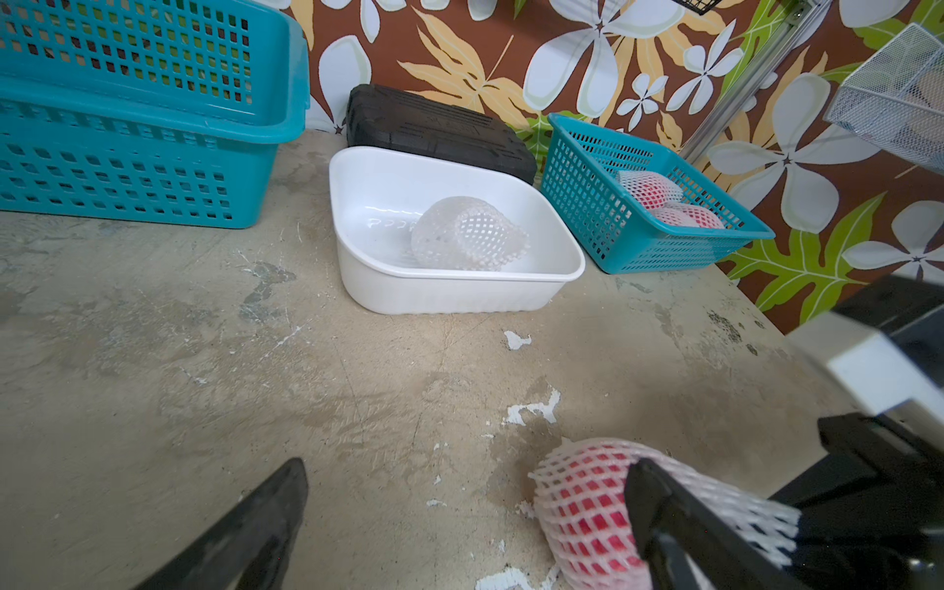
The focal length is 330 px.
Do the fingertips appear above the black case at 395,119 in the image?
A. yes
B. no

B

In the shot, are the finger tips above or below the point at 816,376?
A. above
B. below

B

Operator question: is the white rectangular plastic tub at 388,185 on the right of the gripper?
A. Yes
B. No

B

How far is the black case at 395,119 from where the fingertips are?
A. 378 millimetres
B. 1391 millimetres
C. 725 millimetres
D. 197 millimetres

A

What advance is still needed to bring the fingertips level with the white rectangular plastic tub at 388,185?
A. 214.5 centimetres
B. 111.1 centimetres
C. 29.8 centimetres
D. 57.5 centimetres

C

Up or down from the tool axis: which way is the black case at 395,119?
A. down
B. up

B

